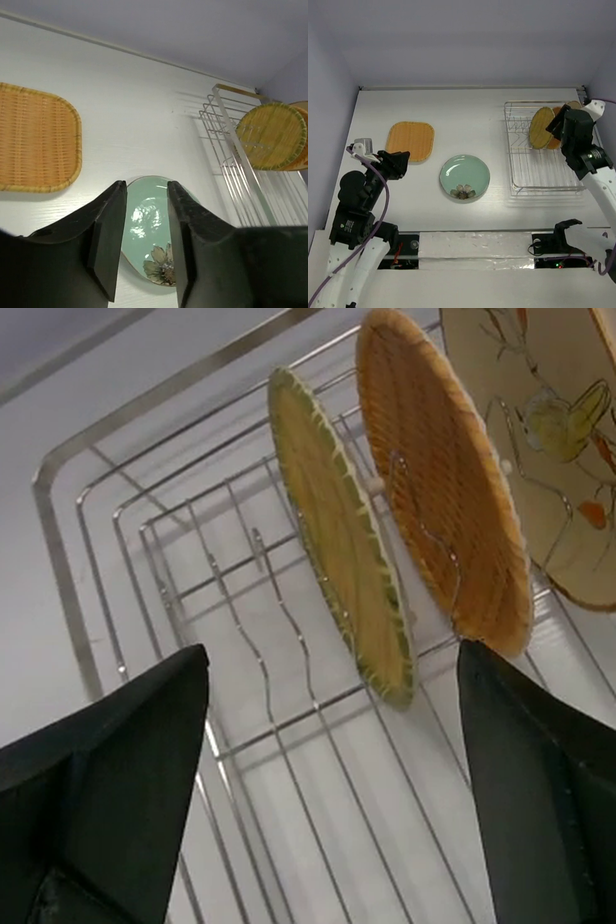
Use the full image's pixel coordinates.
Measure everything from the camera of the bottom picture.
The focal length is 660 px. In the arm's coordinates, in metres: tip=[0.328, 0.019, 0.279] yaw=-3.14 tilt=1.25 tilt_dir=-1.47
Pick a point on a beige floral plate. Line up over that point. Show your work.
Beige floral plate: at (553, 402)
Where the gripper would land: (478, 755)
Gap right in the picture ≈ 0.060 m
Gap up in the picture ≈ 0.144 m
Picture right, in the arm's axes = (cos(yaw), sin(yaw)) = (cos(-3.14), sin(-3.14)) = (-1.000, -0.002)
Picture up, in the arm's axes = (-sin(yaw), cos(yaw)) = (0.002, -1.000)
Move = gap right * picture right + gap up * picture up = 0.060 * (-1.000, -0.002) + 0.144 * (0.002, -1.000) = (-0.060, -0.144) m
Target = tip + move = (0.328, 0.019) + (-0.060, -0.144) = (0.268, -0.125) m
Distance to move = sqrt((-0.060)^2 + (-0.144)^2) = 0.156 m
Lined up before the move (within 0.02 m)? 0.156 >= 0.02, so no
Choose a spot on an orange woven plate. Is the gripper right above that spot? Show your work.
Orange woven plate: at (445, 485)
Where the gripper would land: (478, 755)
Gap right in the picture ≈ 0.002 m
Gap up in the picture ≈ 0.128 m
Picture right, in the arm's axes = (cos(yaw), sin(yaw)) = (cos(-3.14), sin(-3.14)) = (-1.000, -0.002)
Picture up, in the arm's axes = (-sin(yaw), cos(yaw)) = (0.002, -1.000)
Move = gap right * picture right + gap up * picture up = 0.002 * (-1.000, -0.002) + 0.128 * (0.002, -1.000) = (-0.002, -0.128) m
Target = tip + move = (0.328, 0.019) + (-0.002, -0.128) = (0.326, -0.109) m
Distance to move = sqrt((-0.002)^2 + (-0.128)^2) = 0.128 m
Lined up (within 0.02 m)? 0.128 >= 0.02, so no
